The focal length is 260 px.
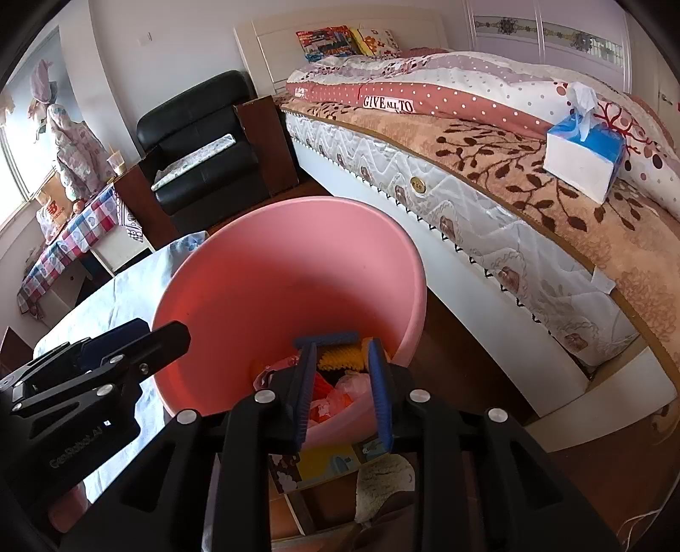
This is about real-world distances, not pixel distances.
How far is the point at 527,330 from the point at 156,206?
151.6 centimetres

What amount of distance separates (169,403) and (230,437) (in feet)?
0.394

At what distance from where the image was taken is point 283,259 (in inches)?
11.47

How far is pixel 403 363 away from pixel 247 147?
129.7 centimetres

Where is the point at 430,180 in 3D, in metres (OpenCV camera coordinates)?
(0.167, -0.188, 0.447)

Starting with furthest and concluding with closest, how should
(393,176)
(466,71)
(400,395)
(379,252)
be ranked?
(393,176) > (466,71) > (379,252) > (400,395)

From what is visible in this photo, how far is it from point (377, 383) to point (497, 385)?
567mm

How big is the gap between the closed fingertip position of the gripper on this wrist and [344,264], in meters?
0.166

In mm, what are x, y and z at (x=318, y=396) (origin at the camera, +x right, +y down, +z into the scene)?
(-24, 122, 256)

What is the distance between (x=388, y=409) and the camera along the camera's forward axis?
7.5 centimetres

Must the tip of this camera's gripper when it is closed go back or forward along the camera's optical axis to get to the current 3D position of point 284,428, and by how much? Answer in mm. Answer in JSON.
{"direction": "back", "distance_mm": 61}

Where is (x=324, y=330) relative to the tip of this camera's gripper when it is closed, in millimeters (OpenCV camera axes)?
(-25, 34, 234)

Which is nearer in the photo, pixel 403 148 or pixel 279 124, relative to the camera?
pixel 403 148

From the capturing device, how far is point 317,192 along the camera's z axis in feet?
4.196

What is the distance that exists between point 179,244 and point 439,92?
498mm

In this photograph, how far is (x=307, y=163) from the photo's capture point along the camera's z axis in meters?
1.169

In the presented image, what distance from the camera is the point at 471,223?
398mm

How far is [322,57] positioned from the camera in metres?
1.252

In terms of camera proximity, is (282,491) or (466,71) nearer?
(282,491)

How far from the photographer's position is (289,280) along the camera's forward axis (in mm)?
311

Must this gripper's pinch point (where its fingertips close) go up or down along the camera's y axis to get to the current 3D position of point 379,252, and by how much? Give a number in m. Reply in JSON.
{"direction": "up", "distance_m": 0.061}

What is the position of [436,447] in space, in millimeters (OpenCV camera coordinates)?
(25, 44, 56)

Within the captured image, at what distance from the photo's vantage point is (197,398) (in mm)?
177

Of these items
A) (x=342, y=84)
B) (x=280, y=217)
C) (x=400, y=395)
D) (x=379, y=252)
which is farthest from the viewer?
(x=342, y=84)

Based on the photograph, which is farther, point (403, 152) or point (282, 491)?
point (403, 152)

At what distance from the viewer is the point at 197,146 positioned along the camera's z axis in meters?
1.291

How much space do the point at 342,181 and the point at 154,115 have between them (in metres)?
1.445
